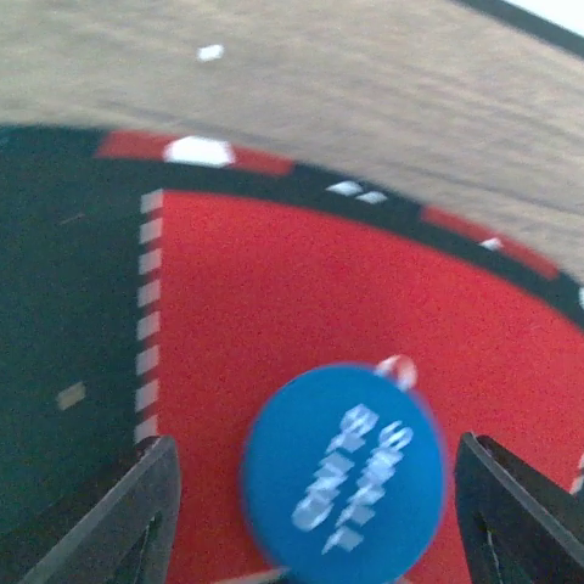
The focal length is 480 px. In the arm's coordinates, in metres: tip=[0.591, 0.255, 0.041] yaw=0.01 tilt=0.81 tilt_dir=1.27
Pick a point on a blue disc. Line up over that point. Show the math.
Blue disc: pixel (344, 472)
Going straight down, the gripper lands at: (301, 461)
Offset right in the image ≈ 0.010 m
Offset up in the image ≈ -0.002 m
Image right, in the arm's axes = (cos(yaw), sin(yaw)) = (cos(0.01), sin(0.01)) = (1.000, 0.010)
Image up, in the arm's axes = (-sin(yaw), cos(yaw)) = (-0.010, 1.000)
Move = offset right * image right + offset up * image up = 0.010 * (1.000, 0.010) + (-0.002) * (-0.010, 1.000) = (0.010, -0.002) m
New position = tip + move = (0.591, 0.255) + (0.010, -0.002) = (0.601, 0.253) m
Distance to move = sqrt(0.010^2 + (-0.002)^2) = 0.010 m
Lined up before the move (within 0.02 m)? 0.010 < 0.02, so yes
